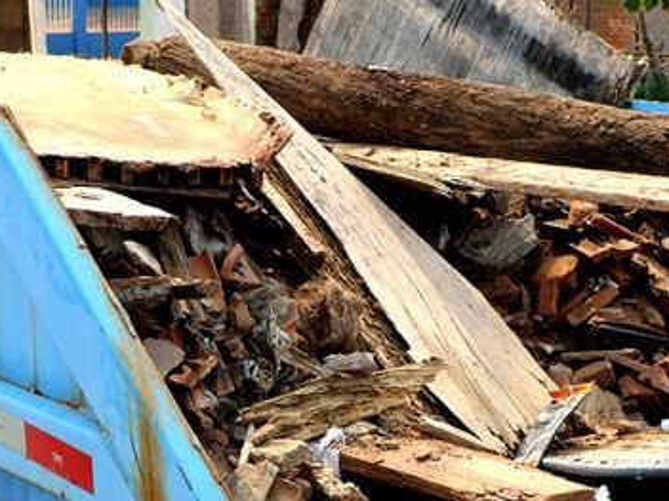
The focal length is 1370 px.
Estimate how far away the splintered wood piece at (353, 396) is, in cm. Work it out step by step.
Edge pixels: (245, 428), (439, 364)
Real span ≈ 33.5 cm
Span in the image = √((439 − 245)² + (428 − 364)²) = 204 px
Distance = focal length × real span / span in the image = 1370 × 33.5 / 204 = 225.0 cm
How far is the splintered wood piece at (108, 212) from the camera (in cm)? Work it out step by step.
Edge pixels: (60, 204), (176, 216)
Real span ≈ 19.7 cm
Span in the image = √((176 − 60)² + (216 − 204)²) = 117 px
Distance = focal length × real span / span in the image = 1370 × 19.7 / 117 = 230.7 cm
